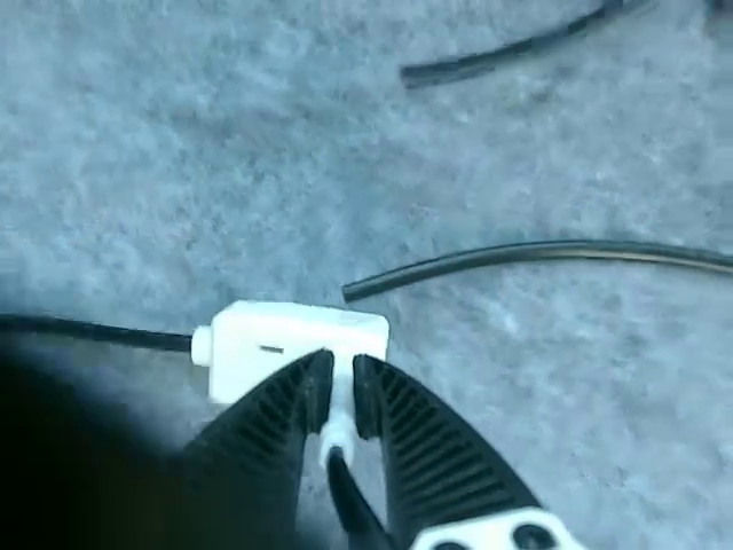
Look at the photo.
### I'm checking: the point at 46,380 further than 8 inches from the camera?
No

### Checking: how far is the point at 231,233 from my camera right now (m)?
0.140 meters or so.

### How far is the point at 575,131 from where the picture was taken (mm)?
It's 125 millimeters away.

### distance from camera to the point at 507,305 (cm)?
The point at 507,305 sits about 13.5 centimeters away.

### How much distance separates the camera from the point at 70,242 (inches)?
5.7 inches from the camera.

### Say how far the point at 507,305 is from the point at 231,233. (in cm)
I'd say 7.6 centimeters.

